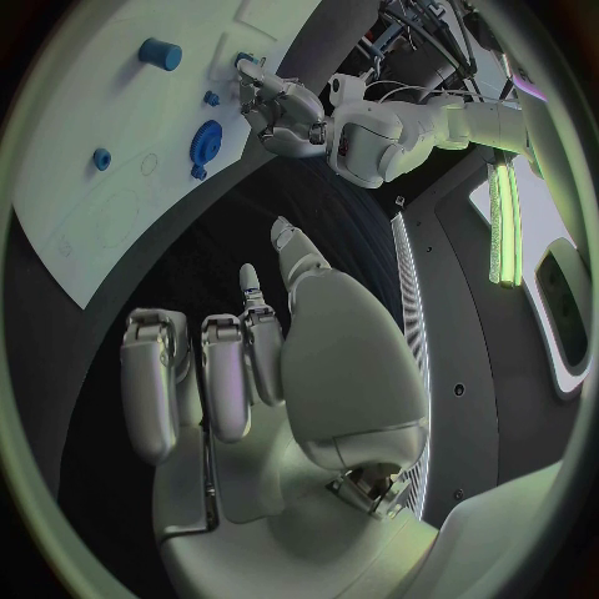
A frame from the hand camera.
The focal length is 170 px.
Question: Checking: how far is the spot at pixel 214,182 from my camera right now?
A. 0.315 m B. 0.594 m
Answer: A.

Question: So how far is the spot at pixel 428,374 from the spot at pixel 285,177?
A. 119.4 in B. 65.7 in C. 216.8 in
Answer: B.

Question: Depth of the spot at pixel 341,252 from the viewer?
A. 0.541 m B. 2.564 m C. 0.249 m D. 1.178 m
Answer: D.

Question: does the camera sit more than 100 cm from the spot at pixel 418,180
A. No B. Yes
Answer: B.

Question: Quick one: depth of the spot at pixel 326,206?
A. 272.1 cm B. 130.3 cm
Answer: B.

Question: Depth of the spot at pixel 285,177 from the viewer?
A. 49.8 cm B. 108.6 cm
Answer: B.

